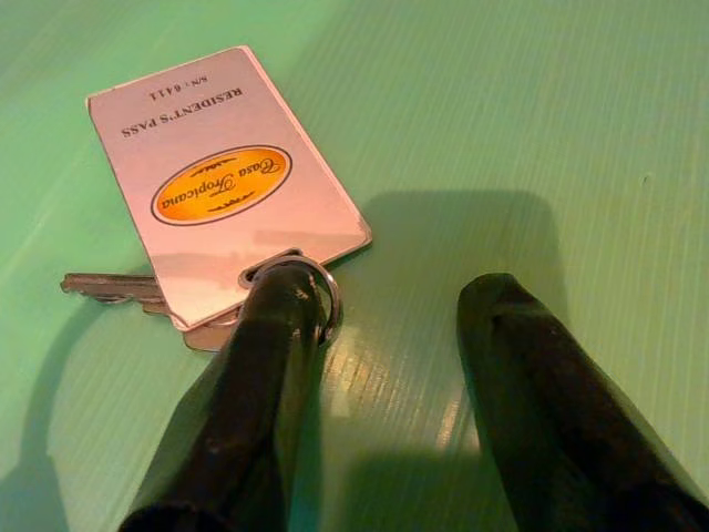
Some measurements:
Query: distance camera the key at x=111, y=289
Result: 10.8 centimetres
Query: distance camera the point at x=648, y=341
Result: 9.8 centimetres
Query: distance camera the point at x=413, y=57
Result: 14.1 centimetres
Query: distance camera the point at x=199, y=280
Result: 10.5 centimetres
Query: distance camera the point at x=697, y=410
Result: 9.0 centimetres
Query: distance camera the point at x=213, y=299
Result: 10.3 centimetres
